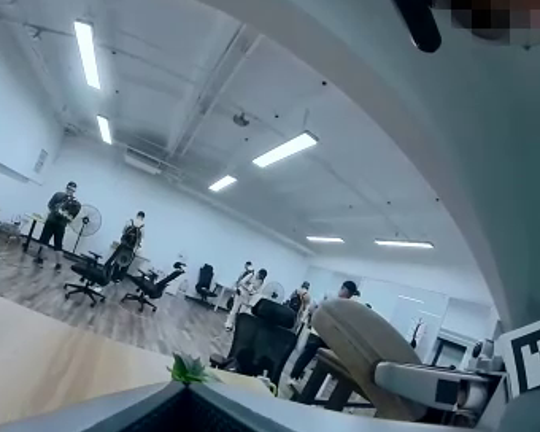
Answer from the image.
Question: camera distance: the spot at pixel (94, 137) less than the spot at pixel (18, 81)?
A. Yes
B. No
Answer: B

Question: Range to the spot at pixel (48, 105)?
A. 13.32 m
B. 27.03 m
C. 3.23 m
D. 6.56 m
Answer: C

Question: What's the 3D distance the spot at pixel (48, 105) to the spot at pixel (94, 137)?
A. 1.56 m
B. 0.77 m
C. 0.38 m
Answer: A

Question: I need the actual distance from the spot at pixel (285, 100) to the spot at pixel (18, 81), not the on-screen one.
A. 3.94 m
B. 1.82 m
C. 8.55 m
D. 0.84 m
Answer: A

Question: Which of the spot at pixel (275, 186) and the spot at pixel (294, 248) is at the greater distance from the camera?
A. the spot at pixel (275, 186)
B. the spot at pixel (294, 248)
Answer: B

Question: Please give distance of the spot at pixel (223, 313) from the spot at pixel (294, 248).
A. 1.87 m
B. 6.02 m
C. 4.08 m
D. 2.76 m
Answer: D

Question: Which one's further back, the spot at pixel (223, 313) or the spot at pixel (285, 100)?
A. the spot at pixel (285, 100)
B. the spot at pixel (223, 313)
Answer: B

